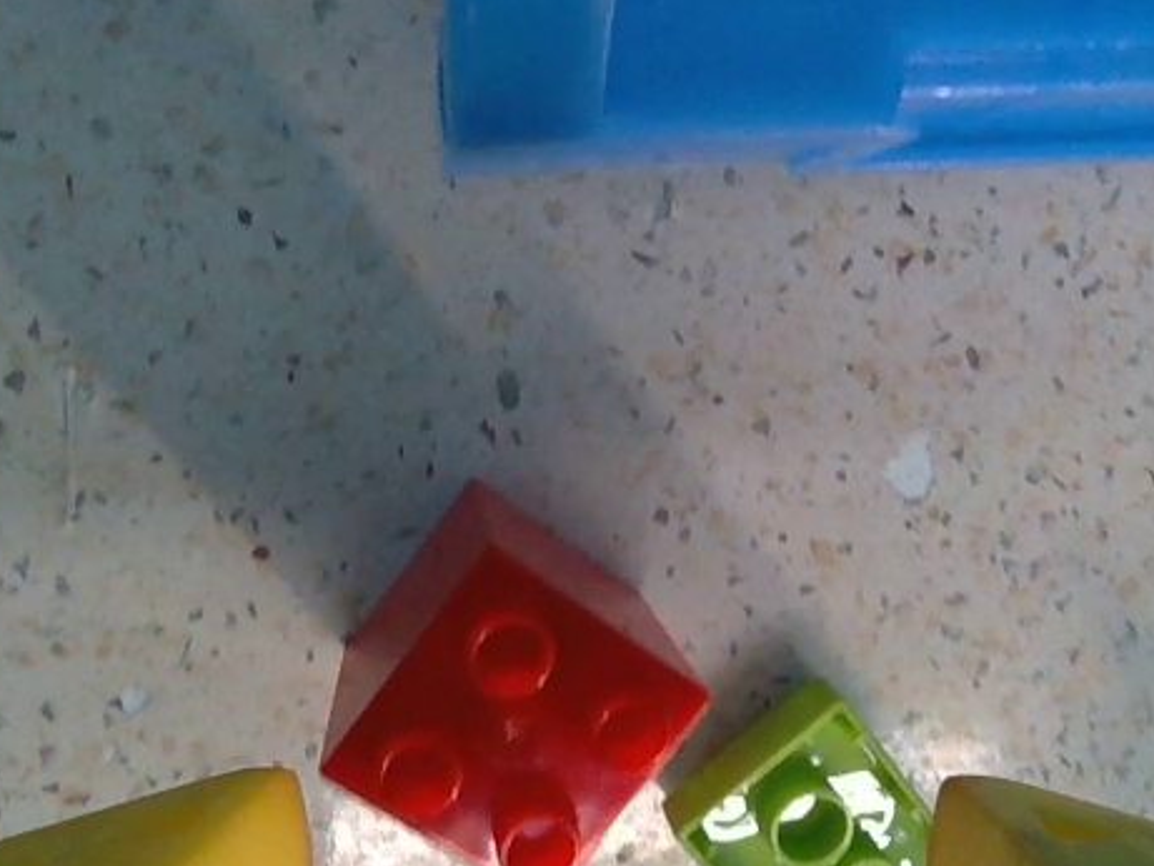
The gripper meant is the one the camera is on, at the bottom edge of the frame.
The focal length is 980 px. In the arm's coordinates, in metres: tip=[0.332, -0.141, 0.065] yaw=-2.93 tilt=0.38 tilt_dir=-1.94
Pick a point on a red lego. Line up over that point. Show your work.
Red lego: pixel (516, 722)
Spot straight below the gripper: (590, 764)
Gap right in the image ≈ -0.007 m
Gap up in the image ≈ 0.006 m
Image right, in the arm's axes = (cos(yaw), sin(yaw)) = (cos(-2.93), sin(-2.93)) = (-0.978, -0.210)
Image up, in the arm's axes = (-sin(yaw), cos(yaw)) = (0.210, -0.978)
Move = gap right × image right + gap up × image up = -0.007 × (-0.978, -0.210) + 0.006 × (0.210, -0.978) = (0.008, -0.004) m
Goal = tip + move = (0.332, -0.141) + (0.008, -0.004) = (0.340, -0.145) m
Distance to move = √(0.008² + (-0.004)²) = 0.009 m
Lined up already (within 0.02 m)? 0.009 < 0.02, so yes
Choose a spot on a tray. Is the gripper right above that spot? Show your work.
Tray: pixel (529, 21)
Spot straight below the gripper: (590, 764)
Gap right in the image ≈ -0.009 m
Gap up in the image ≈ 0.069 m
Image right, in the arm's axes = (cos(yaw), sin(yaw)) = (cos(-2.93), sin(-2.93)) = (-0.978, -0.210)
Image up, in the arm's axes = (-sin(yaw), cos(yaw)) = (0.210, -0.978)
Move = gap right × image right + gap up × image up = -0.009 × (-0.978, -0.210) + 0.069 × (0.210, -0.978) = (0.023, -0.066) m
Goal = tip + move = (0.332, -0.141) + (0.023, -0.066) = (0.355, -0.207) m
Distance to move = √(0.023² + (-0.066)²) = 0.070 m
Lined up (within 0.02 m)? 0.070 ≥ 0.02, so no
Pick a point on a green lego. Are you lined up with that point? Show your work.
Green lego: pixel (829, 859)
Spot straight below the gripper: (590, 764)
Gap right in the image ≈ 0.042 m
Gap up in the image ≈ -0.032 m
Image right, in the arm's axes = (cos(yaw), sin(yaw)) = (cos(-2.93), sin(-2.93)) = (-0.978, -0.210)
Image up, in the arm's axes = (-sin(yaw), cos(yaw)) = (0.210, -0.978)
Move = gap right × image right + gap up × image up = 0.042 × (-0.978, -0.210) + (-0.032) × (0.210, -0.978) = (-0.048, 0.022) m
Goal = tip + move = (0.332, -0.141) + (-0.048, 0.022) = (0.284, -0.119) m
Distance to move = √((-0.048)² + 0.022²) = 0.053 m
Lined up (within 0.02 m)? 0.053 ≥ 0.02, so no
